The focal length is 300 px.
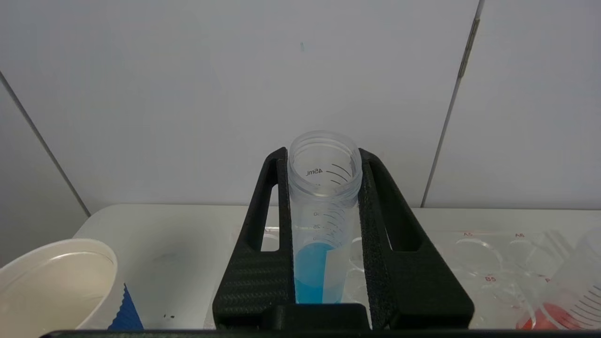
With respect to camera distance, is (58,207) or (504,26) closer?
(504,26)

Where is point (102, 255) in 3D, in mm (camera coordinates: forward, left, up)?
(206, 134, -61)

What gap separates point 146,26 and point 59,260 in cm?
18.8

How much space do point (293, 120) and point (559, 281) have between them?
8.89 inches

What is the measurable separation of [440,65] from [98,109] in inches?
12.66

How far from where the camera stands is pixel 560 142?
295mm

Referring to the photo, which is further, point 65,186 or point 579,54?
point 65,186

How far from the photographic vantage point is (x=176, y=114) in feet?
0.969

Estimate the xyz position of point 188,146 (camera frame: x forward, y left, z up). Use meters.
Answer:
(0.318, 0.114, 0.021)

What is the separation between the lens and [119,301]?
18.9 cm

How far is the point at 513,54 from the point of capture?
0.247 meters

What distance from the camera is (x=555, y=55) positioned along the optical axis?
246mm

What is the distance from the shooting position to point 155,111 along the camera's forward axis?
294 millimetres

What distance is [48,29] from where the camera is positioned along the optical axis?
251 millimetres

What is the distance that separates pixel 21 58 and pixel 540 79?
456mm

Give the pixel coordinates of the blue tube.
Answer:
[323,220]

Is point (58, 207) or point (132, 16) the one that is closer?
point (132, 16)

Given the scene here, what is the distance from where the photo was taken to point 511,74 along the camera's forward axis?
257 millimetres
